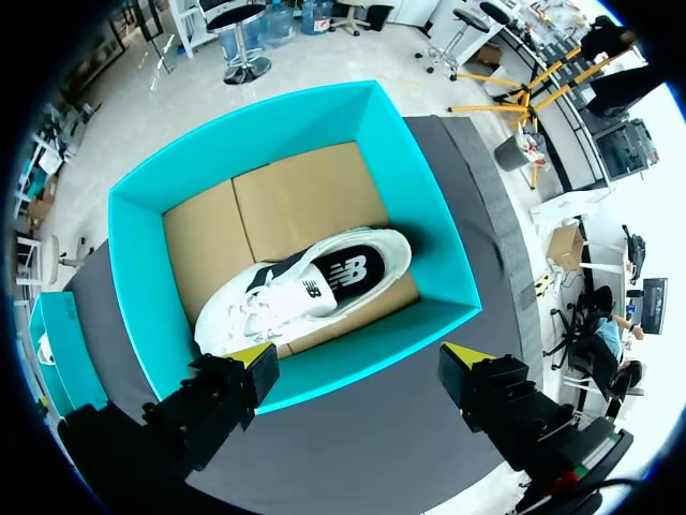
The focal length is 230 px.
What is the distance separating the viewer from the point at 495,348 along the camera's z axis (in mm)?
380

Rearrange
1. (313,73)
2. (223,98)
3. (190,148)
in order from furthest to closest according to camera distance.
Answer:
(313,73) > (223,98) > (190,148)

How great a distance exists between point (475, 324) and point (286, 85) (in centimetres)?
167.5

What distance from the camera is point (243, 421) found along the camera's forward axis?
0.208 feet

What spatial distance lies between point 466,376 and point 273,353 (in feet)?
0.30

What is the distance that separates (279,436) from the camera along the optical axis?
11.21 inches

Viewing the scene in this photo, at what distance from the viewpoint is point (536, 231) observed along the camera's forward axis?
4.673 ft

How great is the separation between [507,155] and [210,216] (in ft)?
5.86

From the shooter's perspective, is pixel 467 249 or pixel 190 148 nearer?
pixel 190 148

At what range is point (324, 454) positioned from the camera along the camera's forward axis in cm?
29.7

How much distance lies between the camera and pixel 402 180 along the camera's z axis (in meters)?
0.26

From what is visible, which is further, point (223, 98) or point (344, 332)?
point (223, 98)

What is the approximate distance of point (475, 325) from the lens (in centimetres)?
37.1

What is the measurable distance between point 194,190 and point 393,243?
30.4 centimetres

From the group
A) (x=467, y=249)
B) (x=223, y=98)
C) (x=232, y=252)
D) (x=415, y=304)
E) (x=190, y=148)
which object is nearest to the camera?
(x=190, y=148)

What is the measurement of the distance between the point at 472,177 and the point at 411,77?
63.15 inches

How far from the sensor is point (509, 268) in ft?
1.31

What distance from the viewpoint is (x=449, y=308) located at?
0.815ft

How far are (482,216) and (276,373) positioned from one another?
43.2 cm

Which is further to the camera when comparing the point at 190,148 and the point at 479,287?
the point at 479,287

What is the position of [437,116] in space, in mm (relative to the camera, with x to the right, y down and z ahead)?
(167, -318, 389)

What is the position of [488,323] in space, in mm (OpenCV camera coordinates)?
(249, 115, 378)

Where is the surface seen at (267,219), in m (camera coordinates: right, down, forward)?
(-0.134, -0.065, 0.302)
